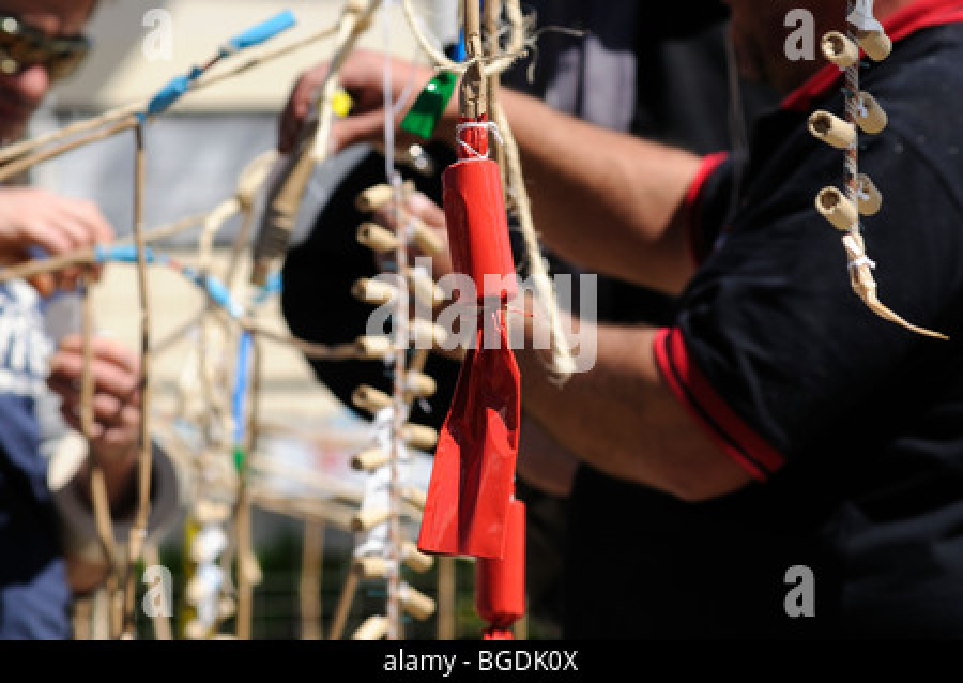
What's the distance to the surface at x=758, y=502 from the camera position, in metres? Round it.

About 1.5 m.

What's the distance to the red paper wrapper located at x=478, y=382 from the camera position, in metres? Round it.

About 1.2 m.

What's the distance to the surface at x=784, y=352 from the camera position, in metres? Round it.

About 1.4 m.

